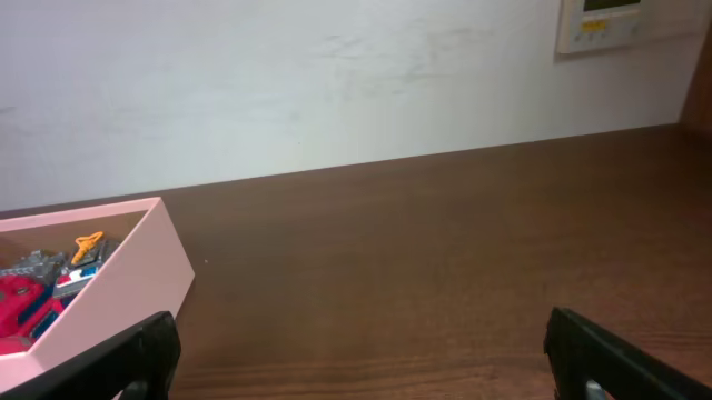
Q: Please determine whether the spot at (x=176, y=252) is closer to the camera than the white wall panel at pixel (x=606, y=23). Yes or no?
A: Yes.
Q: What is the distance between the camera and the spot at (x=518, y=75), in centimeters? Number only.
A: 56.4
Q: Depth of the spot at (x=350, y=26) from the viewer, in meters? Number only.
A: 0.527
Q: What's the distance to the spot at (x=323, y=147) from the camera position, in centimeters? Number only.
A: 61.6
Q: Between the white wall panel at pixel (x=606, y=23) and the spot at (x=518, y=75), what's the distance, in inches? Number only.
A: 5.2
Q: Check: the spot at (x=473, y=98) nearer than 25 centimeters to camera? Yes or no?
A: No.
